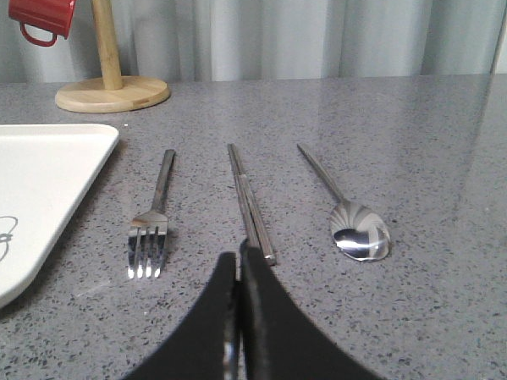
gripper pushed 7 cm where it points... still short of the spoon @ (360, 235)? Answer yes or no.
yes
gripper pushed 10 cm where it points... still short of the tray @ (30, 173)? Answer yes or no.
yes
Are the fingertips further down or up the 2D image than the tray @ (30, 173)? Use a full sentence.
In the 2D image, the fingertips appear further down.
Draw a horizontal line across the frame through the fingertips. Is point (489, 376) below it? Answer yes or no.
Yes.
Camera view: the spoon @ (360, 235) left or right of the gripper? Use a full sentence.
In the photo, the spoon @ (360, 235) is found to the right of the gripper.
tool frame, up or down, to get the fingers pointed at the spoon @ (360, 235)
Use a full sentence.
For pointing at the spoon @ (360, 235), the required vertical shift in the gripper's own frame is down.
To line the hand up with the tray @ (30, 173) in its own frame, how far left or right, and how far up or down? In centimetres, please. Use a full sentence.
The in-plane displacement from the gripper axis to the tray @ (30, 173) amounts to 18.1 cm to the left and 6.2 cm down.
